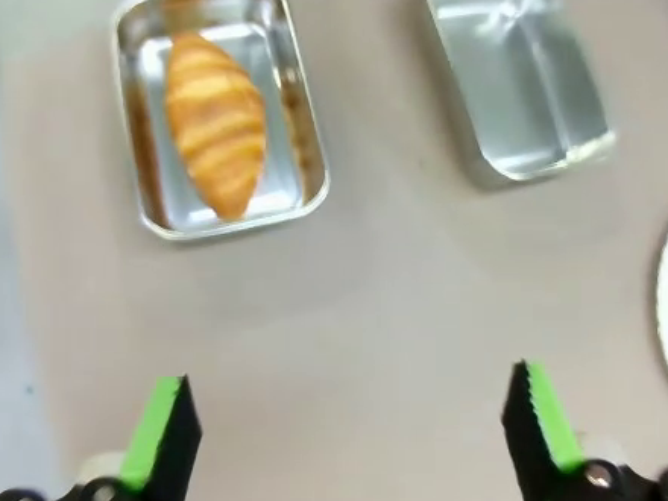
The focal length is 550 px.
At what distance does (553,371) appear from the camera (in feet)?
1.372

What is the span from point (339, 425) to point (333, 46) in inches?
11.66

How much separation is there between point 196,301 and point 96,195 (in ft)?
0.362

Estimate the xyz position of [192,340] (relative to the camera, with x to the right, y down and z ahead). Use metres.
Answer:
(-0.099, 0.064, 0.376)

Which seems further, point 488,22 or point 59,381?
point 488,22

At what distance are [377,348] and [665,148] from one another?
1.159 feet

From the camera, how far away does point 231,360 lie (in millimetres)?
378

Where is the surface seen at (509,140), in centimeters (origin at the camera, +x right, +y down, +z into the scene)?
(14.7, -9.2, 44.1)

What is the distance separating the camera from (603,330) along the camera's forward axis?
432mm

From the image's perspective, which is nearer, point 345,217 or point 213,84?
point 213,84

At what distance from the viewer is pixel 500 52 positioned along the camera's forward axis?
0.454m

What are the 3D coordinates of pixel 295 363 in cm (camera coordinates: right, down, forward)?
(-2.7, 8.0, 38.5)

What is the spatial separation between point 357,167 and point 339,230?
0.167 feet

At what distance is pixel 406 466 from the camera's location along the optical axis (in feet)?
1.267

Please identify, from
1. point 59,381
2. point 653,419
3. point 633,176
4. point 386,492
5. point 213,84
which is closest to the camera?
point 213,84

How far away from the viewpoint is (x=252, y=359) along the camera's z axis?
381mm

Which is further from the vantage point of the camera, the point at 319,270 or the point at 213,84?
the point at 319,270

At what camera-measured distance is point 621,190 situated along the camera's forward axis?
1.497 feet

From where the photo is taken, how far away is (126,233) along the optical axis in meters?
0.381

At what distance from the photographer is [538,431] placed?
4.40 inches

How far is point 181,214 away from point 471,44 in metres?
0.284

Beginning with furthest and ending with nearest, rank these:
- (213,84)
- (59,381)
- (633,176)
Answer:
(633,176)
(59,381)
(213,84)

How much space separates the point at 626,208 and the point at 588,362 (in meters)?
0.144
